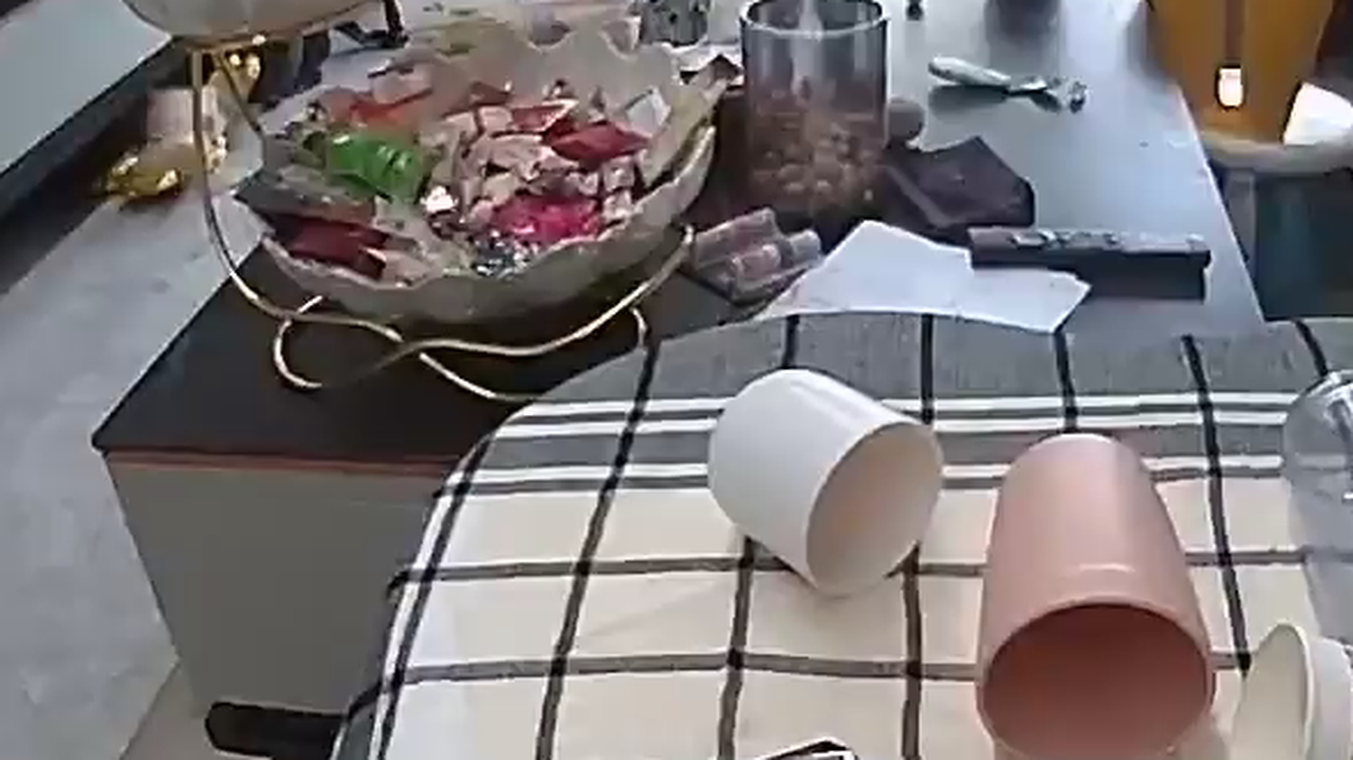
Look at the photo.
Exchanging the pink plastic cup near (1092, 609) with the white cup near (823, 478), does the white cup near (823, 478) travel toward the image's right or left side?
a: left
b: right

b: right

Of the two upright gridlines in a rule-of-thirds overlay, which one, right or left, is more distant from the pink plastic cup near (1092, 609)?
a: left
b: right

a: left

